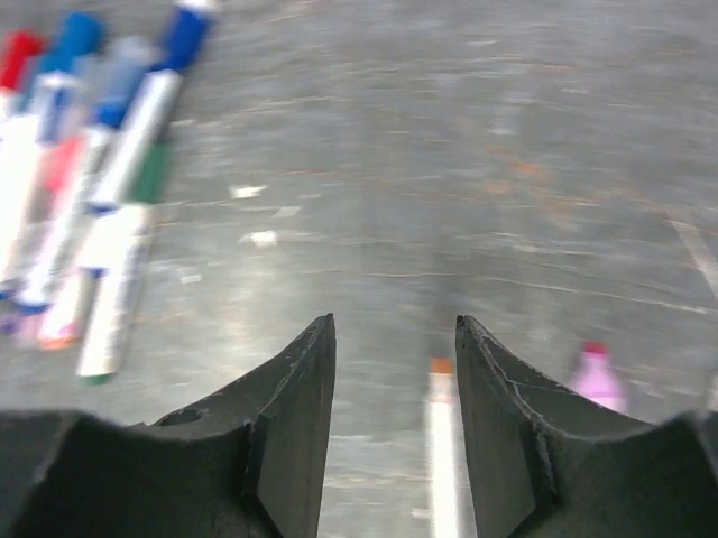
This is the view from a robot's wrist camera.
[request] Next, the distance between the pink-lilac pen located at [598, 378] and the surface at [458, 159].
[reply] ~12.4 cm
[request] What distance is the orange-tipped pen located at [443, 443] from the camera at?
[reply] 23.8 cm, roughly.
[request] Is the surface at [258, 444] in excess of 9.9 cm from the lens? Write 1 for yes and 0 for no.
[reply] 0
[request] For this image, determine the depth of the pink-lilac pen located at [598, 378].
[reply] About 21.9 cm.
